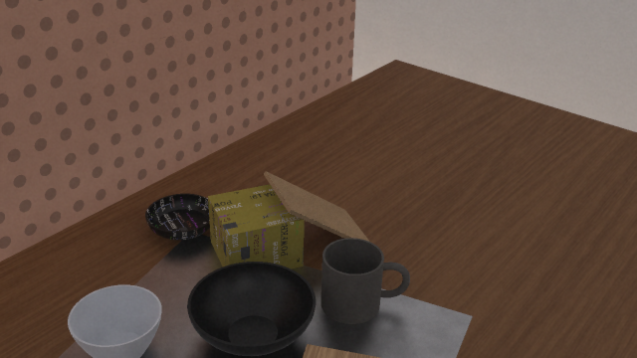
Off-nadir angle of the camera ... 59 deg
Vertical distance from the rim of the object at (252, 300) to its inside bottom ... 5.2 centimeters
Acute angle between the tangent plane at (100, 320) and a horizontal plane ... 63 deg
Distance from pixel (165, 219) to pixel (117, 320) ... 24.0 centimeters
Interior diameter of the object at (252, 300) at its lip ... 15.0 centimeters
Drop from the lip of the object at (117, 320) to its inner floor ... 5.5 centimeters
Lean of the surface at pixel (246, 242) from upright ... 0 deg
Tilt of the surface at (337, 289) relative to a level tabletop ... 90 deg
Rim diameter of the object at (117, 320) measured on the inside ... 10.4 centimeters
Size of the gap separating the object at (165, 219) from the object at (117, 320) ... 16.0 centimeters
